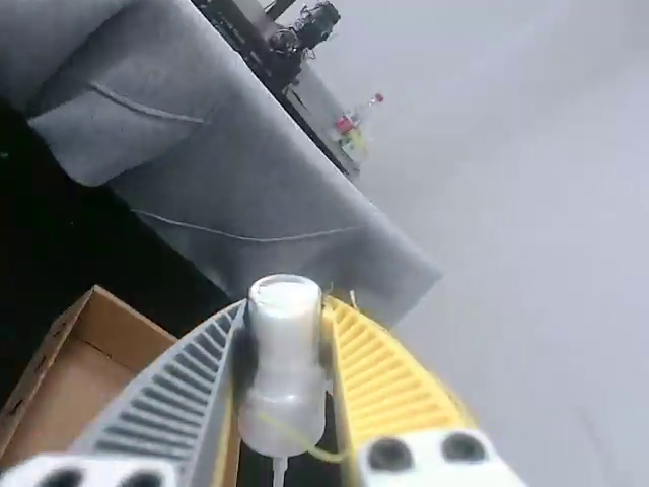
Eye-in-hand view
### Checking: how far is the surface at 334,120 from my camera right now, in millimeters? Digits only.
1801

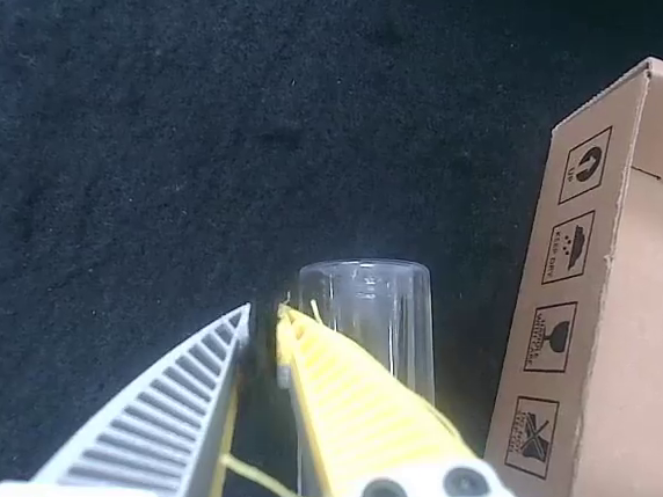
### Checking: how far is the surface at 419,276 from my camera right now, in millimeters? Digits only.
175

